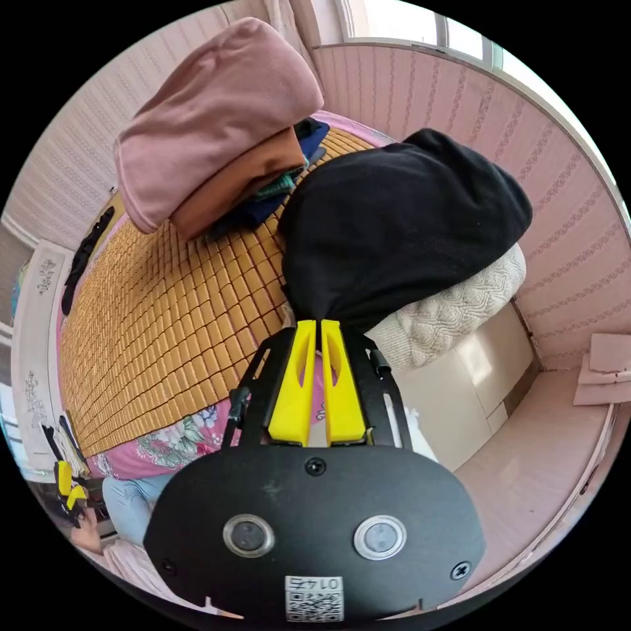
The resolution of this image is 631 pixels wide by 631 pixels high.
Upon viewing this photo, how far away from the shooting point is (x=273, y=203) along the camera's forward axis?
0.30 meters
